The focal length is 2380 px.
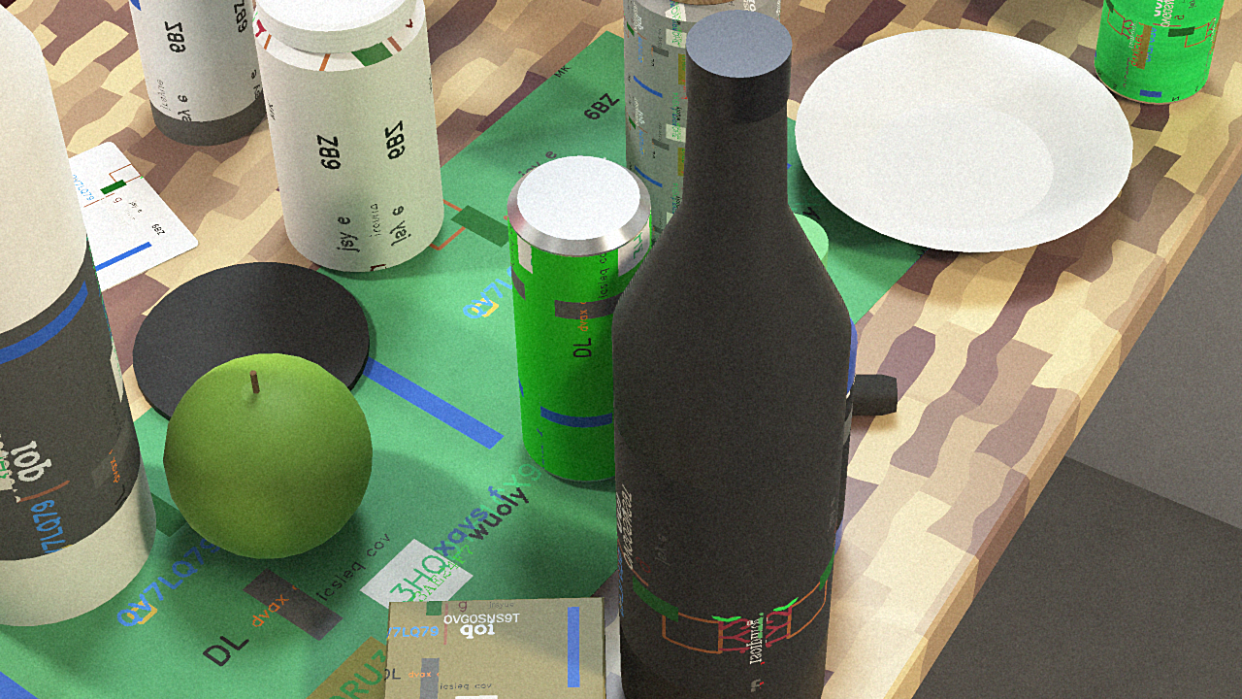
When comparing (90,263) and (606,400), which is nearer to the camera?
(90,263)

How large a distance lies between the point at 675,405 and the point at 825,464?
6.4 centimetres

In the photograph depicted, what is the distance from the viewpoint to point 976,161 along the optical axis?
42.40 inches

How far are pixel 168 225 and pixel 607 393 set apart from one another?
256mm

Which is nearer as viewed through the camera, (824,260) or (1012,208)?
(824,260)

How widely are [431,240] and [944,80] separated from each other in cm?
25.4

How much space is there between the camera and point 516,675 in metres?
0.856

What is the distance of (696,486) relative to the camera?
2.483ft

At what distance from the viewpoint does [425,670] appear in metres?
0.858

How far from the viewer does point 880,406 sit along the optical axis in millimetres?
970

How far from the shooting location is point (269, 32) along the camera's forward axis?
3.134ft

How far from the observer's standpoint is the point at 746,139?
679mm

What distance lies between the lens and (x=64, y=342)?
825 millimetres

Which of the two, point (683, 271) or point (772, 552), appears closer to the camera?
point (683, 271)

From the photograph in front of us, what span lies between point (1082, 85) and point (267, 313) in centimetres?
38.3

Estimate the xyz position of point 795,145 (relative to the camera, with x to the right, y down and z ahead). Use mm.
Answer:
(80, -94, 1093)

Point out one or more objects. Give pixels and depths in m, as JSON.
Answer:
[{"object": "card", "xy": [124, 216], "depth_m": 1.066}, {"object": "coaster", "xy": [246, 326], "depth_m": 1.012}]

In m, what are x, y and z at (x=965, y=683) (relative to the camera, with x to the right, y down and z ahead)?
(0.261, 0.253, 1.806)
